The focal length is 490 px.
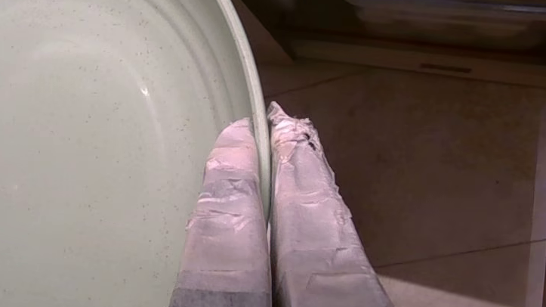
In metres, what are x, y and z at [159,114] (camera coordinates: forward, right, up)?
(0.158, -0.038, 0.013)

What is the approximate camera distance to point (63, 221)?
16.4cm

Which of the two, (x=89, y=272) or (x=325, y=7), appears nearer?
(x=89, y=272)

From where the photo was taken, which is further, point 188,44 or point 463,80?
point 463,80

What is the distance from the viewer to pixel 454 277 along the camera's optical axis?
0.833m

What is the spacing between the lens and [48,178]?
166 mm

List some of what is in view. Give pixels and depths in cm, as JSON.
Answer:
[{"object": "mint-green dish", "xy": [9, 140], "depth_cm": 17.1}]

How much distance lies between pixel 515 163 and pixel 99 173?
795mm

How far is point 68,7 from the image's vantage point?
168 mm

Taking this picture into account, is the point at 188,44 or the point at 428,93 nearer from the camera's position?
the point at 188,44

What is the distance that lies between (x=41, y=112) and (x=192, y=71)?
6.2cm

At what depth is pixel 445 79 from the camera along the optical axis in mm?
849

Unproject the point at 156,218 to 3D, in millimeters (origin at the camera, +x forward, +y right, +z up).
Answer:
(156, -38, -21)

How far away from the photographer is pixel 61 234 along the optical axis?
16.3 centimetres

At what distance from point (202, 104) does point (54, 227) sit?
70 mm

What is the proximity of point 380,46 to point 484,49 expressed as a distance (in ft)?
0.473

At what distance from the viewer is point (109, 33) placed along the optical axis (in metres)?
0.164

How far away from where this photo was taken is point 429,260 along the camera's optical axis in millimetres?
842
